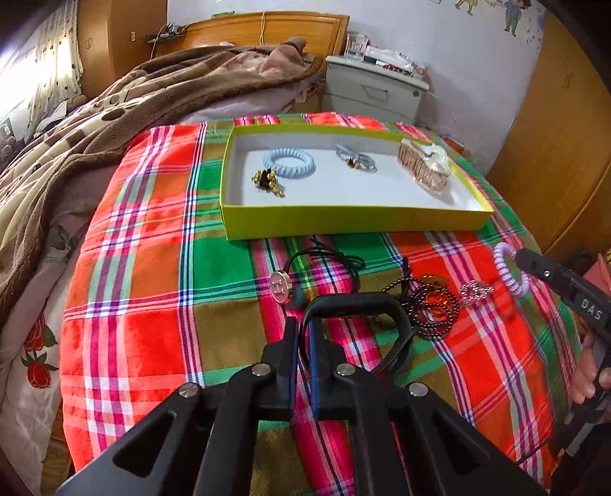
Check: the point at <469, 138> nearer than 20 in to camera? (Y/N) N
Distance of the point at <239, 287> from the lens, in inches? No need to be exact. Roughly 6 in
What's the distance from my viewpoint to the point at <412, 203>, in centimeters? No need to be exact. Roughly 22 cm
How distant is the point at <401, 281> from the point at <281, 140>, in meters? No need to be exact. Roughly 0.21 m
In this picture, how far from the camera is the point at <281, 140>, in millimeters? Roughly 251 mm
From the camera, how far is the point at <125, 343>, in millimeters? Roughly 113 mm
